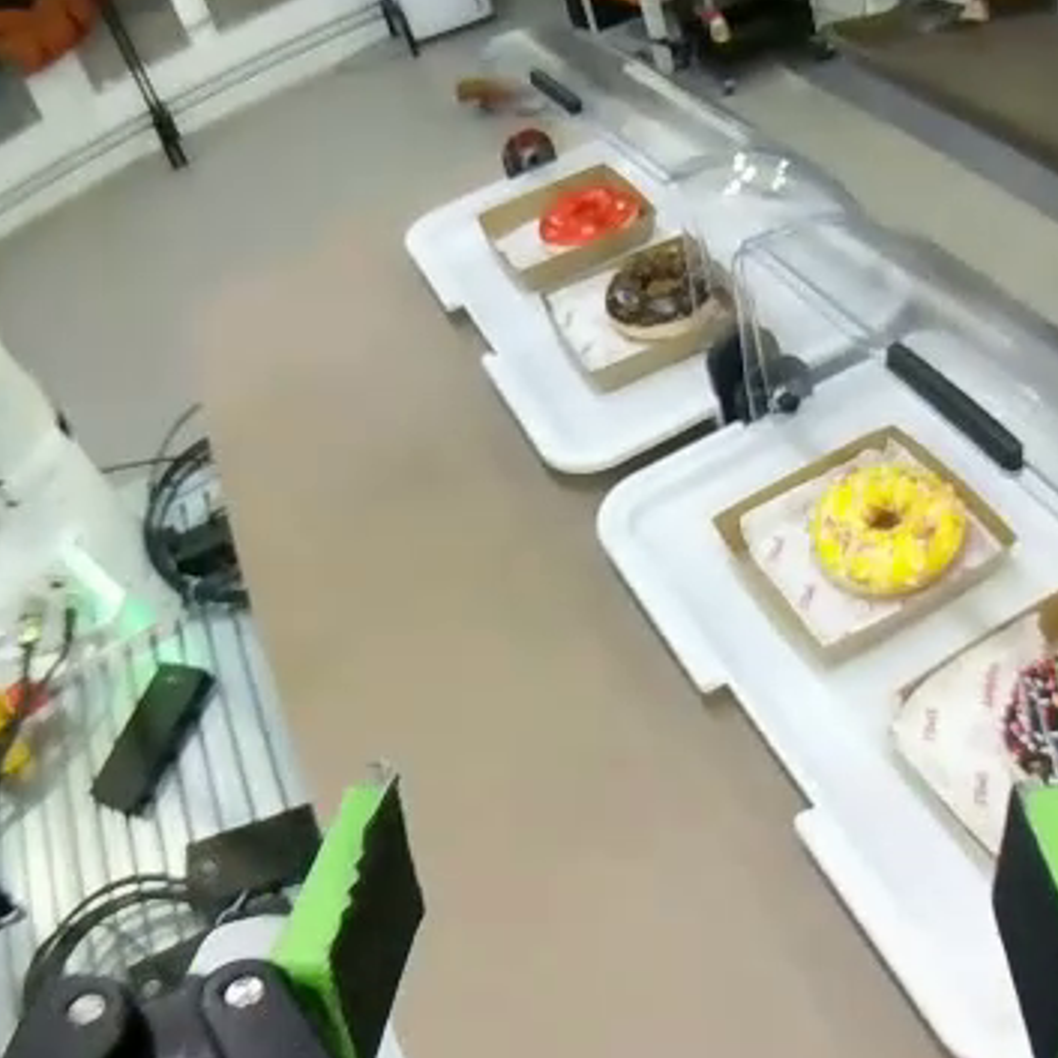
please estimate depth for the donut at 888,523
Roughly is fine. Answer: 67 cm
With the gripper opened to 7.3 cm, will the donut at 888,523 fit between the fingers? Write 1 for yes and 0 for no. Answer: 0
